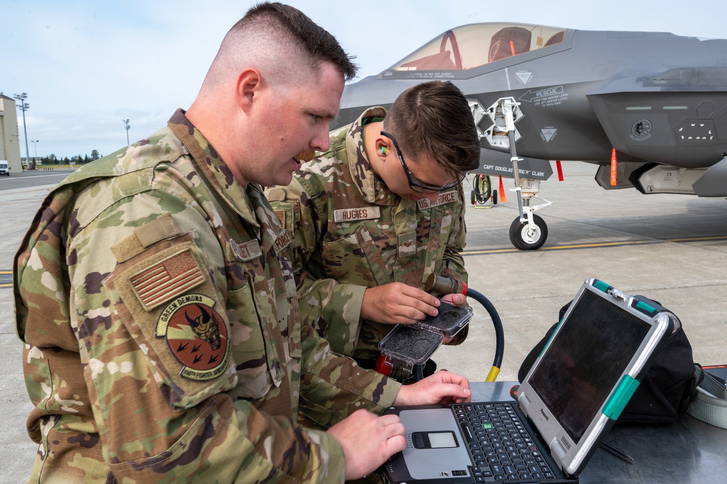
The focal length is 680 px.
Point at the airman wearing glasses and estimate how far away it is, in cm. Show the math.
Pixel: (381, 218)
Endpoints: (331, 347), (436, 80)
Apparent size = sqrt((436 - 331)^2 + (347 - 80)^2) = 287 px
Actual size ≈ 71.3 cm
Depth = focal length * actual size / apparent size = 680 * 71.3 / 287 = 168.9 cm
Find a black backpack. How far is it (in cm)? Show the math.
Pixel: (657, 380)
Endpoints: (527, 354), (695, 386)
Apparent size = sqrt((695 - 527)^2 + (386 - 354)^2) = 171 px
Actual size ≈ 31.7 cm
Depth = focal length * actual size / apparent size = 680 * 31.7 / 171 = 126.1 cm
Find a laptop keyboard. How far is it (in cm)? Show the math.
Pixel: (500, 443)
Endpoints: (456, 405), (551, 478)
Apparent size = sqrt((551 - 456)^2 + (478 - 405)^2) = 120 px
Actual size ≈ 20.9 cm
Depth = focal length * actual size / apparent size = 680 * 20.9 / 120 = 118.4 cm
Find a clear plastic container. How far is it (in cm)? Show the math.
Pixel: (424, 335)
Endpoints: (386, 355), (471, 310)
Apparent size = sqrt((471 - 386)^2 + (355 - 310)^2) = 96 px
Actual size ≈ 21.4 cm
Depth = focal length * actual size / apparent size = 680 * 21.4 / 96 = 151.6 cm
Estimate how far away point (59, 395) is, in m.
0.976
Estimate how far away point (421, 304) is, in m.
1.523
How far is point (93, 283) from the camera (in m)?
0.894
